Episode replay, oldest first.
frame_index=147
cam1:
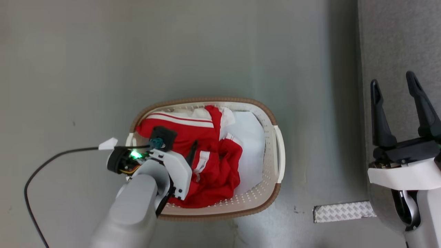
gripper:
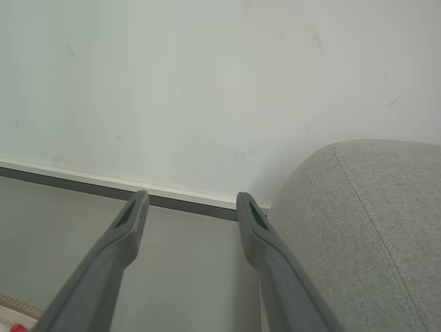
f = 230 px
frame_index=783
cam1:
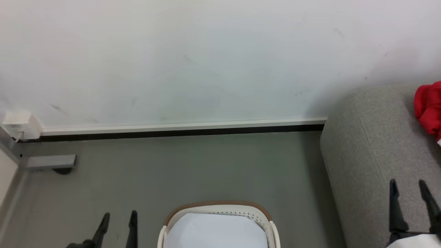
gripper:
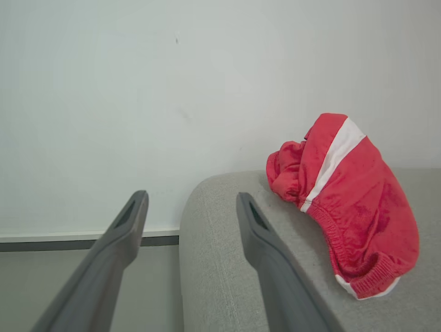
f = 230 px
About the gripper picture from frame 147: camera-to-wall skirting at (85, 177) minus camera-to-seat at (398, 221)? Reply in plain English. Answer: Compared with the seat at (398, 221), the wall skirting at (85, 177) is farther from the lens by 36.7 cm.
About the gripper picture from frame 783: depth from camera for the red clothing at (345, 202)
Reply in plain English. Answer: The red clothing at (345, 202) sits 28.2 cm from the camera.
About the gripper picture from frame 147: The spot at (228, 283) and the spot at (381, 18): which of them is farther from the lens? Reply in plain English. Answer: Comparing how far the spot at (228, 283) and the spot at (381, 18) are from the camera, the farther is the spot at (228, 283).
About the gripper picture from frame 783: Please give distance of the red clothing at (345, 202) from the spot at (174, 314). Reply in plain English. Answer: Measured in 3D, the distance from the red clothing at (345, 202) to the spot at (174, 314) is 48.1 cm.
